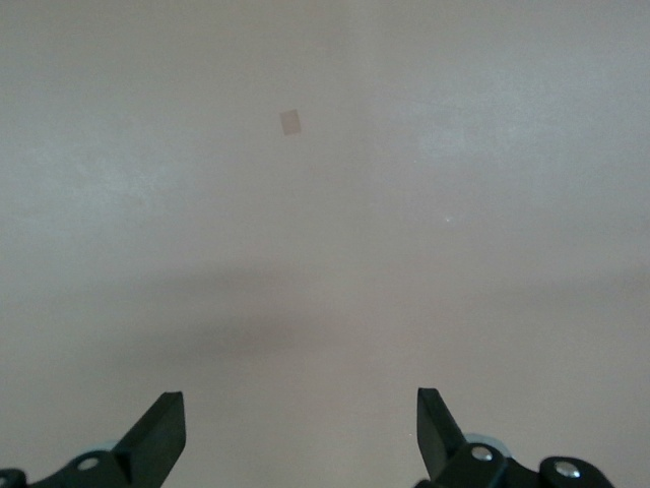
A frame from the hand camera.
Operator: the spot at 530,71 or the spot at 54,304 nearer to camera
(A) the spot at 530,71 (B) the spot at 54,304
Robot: A
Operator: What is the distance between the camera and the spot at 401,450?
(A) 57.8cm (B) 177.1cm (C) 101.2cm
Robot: A
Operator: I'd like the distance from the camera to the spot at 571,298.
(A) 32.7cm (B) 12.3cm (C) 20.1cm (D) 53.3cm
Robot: D
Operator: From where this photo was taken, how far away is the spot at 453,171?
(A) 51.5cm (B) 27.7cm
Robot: A
